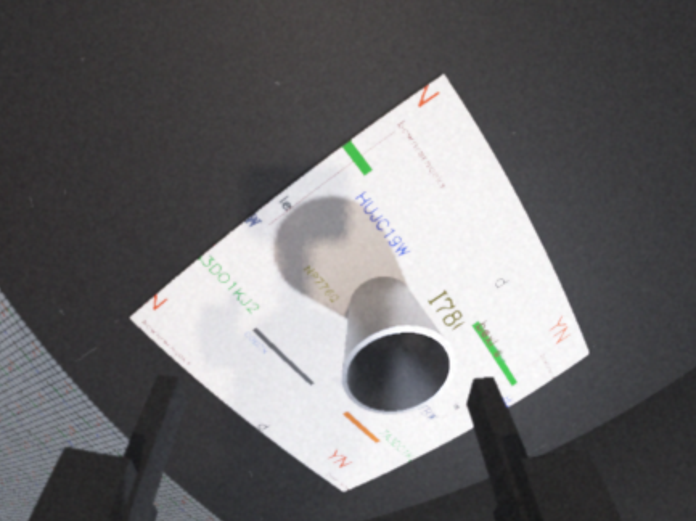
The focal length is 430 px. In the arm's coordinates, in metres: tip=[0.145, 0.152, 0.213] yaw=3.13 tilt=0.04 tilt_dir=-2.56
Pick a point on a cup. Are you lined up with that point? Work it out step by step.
Cup: at (393, 359)
Where the gripper would land: (318, 190)
Offset right in the picture ≈ 0.051 m
Offset up in the picture ≈ -0.112 m
Picture right, in the arm's axes = (cos(yaw), sin(yaw)) = (cos(3.13), sin(3.13)) = (-1.000, 0.012)
Picture up, in the arm's axes = (-sin(yaw), cos(yaw)) = (-0.012, -1.000)
Move = offset right · picture right + offset up · picture up = 0.051 · (-1.000, 0.012) + (-0.112) · (-0.012, -1.000) = (-0.050, 0.113) m
Goal = tip + move = (0.145, 0.152) + (-0.050, 0.113) = (0.095, 0.265) m
Distance to move = √((-0.050)² + 0.113²) = 0.124 m
Lined up (within 0.02 m)? 0.124 ≥ 0.02, so no
